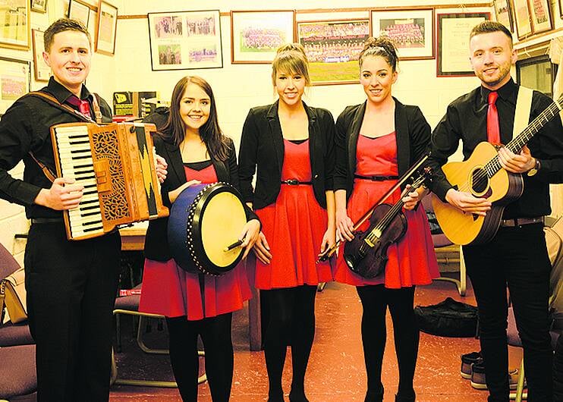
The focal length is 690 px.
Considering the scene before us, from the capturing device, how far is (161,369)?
382 cm

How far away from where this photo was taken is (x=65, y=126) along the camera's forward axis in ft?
7.30

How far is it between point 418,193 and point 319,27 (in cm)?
338

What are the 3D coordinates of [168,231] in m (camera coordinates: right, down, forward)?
(-0.43, 0.12, 2.62)

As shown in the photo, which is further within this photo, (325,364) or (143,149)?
(325,364)

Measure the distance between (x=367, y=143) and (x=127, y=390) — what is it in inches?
70.8

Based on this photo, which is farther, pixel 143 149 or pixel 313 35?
pixel 313 35

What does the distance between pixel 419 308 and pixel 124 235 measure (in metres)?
2.02

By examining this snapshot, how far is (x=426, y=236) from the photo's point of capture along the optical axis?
9.62 feet

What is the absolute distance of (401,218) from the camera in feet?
9.21

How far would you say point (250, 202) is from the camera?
9.75 feet

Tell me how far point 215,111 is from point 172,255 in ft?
2.01

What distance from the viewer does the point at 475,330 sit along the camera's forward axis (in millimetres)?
4242

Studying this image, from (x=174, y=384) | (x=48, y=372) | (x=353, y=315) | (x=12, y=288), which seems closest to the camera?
(x=48, y=372)

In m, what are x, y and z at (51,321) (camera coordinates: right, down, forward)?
(-0.78, 0.41, 2.36)

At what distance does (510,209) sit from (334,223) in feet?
2.40

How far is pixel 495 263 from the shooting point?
2670mm

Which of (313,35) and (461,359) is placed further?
(313,35)

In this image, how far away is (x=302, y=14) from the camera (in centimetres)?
584

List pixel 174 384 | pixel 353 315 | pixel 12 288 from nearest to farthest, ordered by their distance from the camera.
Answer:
1. pixel 12 288
2. pixel 174 384
3. pixel 353 315

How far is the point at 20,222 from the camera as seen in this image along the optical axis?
403 centimetres

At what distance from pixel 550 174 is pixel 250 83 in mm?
3710

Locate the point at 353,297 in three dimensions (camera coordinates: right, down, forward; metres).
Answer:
(0.55, 0.74, 5.26)
